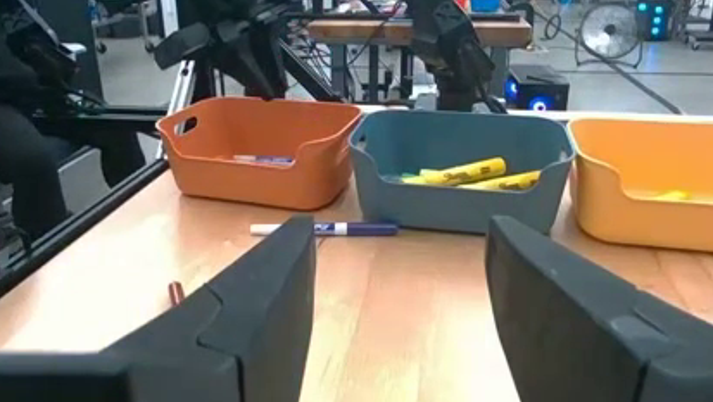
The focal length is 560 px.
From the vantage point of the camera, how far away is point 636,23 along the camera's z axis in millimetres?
3709

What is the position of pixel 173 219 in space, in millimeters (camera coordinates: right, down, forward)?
(-184, 18, 563)

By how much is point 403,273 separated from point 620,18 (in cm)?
381.3

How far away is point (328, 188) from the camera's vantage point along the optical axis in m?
0.576

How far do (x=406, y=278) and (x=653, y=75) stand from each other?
367.3cm

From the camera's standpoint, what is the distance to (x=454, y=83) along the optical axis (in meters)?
0.729

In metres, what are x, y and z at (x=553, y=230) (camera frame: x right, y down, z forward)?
(0.186, 0.027, 0.533)

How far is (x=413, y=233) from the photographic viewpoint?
0.532 m

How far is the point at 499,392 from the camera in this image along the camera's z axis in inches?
13.86

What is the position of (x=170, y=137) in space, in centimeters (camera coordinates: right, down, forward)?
(-19.7, -6.8, 58.7)

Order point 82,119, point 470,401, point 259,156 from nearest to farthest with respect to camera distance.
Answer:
point 470,401
point 259,156
point 82,119

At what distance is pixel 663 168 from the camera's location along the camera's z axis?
58.9cm

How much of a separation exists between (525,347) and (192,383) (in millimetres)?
57

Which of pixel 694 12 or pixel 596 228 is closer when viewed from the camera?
pixel 596 228

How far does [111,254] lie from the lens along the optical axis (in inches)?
19.73

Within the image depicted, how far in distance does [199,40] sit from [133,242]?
0.649ft

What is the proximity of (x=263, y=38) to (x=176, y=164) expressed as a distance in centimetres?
15.9

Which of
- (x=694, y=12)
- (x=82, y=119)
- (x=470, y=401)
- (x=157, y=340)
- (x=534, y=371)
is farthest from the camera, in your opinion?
(x=694, y=12)

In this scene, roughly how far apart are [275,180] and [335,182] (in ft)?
0.206

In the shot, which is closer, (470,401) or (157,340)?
(157,340)

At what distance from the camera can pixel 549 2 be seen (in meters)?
3.626

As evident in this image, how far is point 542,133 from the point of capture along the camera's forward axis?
576mm

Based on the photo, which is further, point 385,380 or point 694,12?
point 694,12
